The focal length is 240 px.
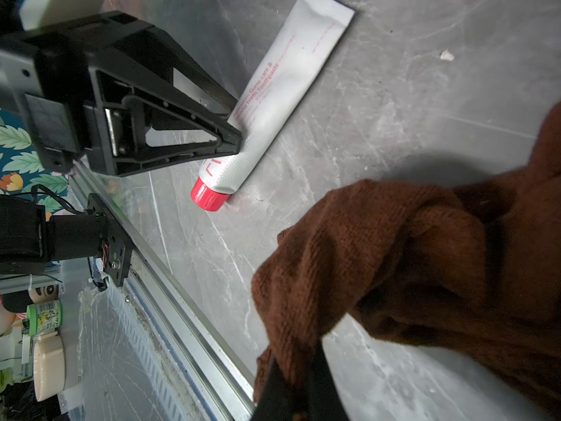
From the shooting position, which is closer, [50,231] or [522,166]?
[522,166]

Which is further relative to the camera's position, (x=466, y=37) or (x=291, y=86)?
(x=291, y=86)

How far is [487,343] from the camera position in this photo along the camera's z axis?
0.293ft

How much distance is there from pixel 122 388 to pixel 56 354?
0.519 metres

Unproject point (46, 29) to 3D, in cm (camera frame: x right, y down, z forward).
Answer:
(-11.7, -8.5, 12.1)

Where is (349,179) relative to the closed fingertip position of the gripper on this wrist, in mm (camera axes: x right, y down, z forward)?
(37, -66, 42)

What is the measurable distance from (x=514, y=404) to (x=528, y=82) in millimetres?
123

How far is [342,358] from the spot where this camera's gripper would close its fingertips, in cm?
6.9

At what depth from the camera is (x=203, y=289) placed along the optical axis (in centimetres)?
23.8

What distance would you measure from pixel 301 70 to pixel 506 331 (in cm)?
15.6

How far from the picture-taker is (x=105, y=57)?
0.385ft

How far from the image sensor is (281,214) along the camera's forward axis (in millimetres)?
173

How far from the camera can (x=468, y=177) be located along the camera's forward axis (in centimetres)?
10.2

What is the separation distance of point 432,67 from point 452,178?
0.051 m

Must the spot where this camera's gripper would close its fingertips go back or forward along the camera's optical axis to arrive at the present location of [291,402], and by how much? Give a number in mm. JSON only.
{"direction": "back", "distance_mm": 38}

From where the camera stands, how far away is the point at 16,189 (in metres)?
0.584

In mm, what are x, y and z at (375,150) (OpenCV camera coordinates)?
(53, -31, 129)

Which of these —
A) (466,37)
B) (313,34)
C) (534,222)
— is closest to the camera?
(534,222)

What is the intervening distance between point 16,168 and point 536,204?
2.841 feet

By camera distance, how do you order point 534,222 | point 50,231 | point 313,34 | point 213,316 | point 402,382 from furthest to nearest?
point 50,231 → point 213,316 → point 313,34 → point 402,382 → point 534,222

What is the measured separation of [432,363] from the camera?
11.4cm

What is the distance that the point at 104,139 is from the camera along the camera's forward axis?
0.132 m

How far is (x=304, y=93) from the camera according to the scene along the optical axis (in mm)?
157

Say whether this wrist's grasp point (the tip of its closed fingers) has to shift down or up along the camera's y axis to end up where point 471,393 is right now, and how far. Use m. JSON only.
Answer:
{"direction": "down", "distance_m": 0.028}

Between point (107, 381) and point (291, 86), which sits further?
point (107, 381)

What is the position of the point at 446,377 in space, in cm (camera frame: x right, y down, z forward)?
(7.9, 7.4, 11.0)

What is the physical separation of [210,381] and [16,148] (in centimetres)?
69.6
